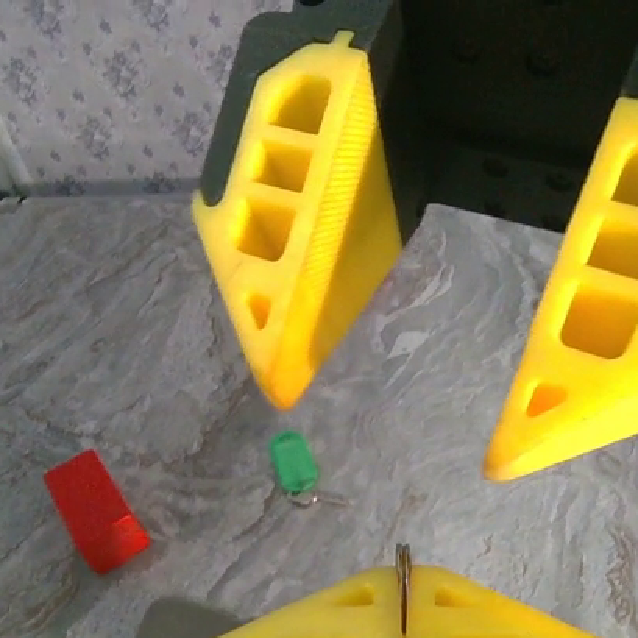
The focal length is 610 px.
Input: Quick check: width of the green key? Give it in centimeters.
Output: 2.3
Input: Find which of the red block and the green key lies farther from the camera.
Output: green key
